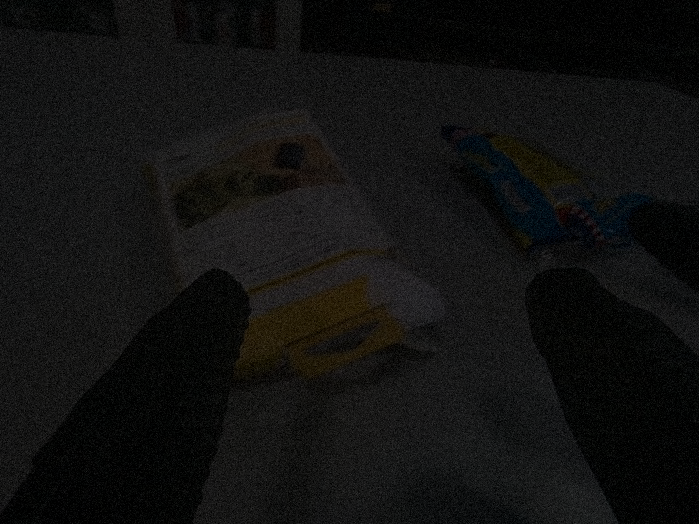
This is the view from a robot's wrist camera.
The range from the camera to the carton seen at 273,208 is 23 centimeters.
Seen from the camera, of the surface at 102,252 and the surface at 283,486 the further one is the surface at 102,252.
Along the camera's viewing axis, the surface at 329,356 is 18 centimeters out.
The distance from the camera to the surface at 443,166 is 39 centimeters.
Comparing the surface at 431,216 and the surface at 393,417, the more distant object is the surface at 431,216.
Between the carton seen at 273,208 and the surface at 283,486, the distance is 13 centimeters.
